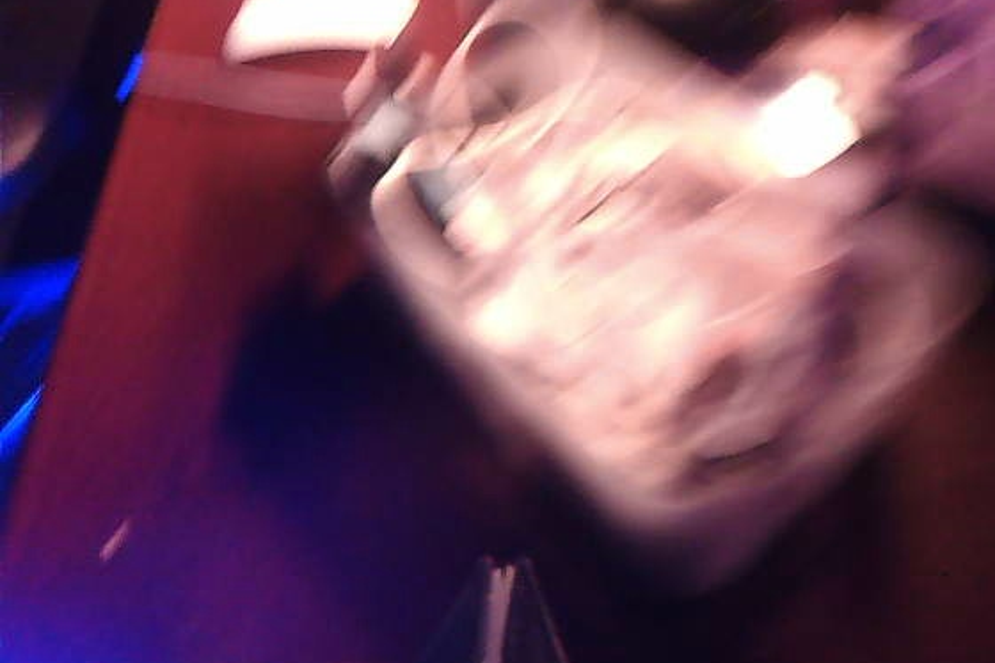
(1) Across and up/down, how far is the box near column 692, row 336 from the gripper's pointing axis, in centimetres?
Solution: Move the gripper 4.2 cm right and 7.2 cm down.
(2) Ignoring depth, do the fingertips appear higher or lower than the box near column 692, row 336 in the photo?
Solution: In the photo, the fingertips appear lower than the box near column 692, row 336.
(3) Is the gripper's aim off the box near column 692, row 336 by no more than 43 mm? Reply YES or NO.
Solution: NO.
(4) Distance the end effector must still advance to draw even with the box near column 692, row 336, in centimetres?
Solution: About 14.3 cm, forward only.
